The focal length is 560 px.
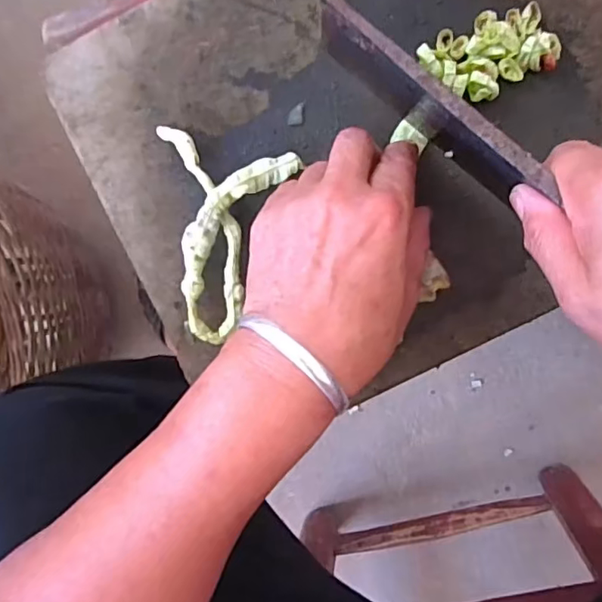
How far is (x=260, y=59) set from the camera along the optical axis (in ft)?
1.094

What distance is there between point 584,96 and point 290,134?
0.578ft

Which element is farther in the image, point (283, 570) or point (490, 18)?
point (283, 570)

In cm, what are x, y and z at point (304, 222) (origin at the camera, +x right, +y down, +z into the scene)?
(0.3, -3.6, 25.1)

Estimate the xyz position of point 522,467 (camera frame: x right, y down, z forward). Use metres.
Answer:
(0.303, 0.223, 0.736)

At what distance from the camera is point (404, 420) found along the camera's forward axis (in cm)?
75.0

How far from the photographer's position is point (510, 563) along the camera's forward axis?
751mm

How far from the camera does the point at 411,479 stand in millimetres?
755

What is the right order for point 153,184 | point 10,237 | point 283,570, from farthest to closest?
point 10,237
point 283,570
point 153,184

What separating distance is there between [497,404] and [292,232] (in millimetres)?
577

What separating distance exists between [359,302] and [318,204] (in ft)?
0.157

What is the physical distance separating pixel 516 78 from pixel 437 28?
0.055 metres

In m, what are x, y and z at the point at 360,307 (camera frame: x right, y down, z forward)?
(0.027, 0.002, 0.241)

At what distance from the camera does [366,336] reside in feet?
0.797

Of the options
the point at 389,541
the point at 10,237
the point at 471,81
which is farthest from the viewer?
the point at 389,541

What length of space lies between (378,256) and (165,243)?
0.161 m

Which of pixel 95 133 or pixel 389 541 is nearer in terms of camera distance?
pixel 95 133

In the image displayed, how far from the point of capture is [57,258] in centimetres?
56.4

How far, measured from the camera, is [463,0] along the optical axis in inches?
12.42

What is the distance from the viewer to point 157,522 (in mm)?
234

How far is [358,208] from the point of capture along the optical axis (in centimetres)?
24.3

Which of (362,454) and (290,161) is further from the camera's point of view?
(362,454)

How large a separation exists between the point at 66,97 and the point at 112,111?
0.030 meters
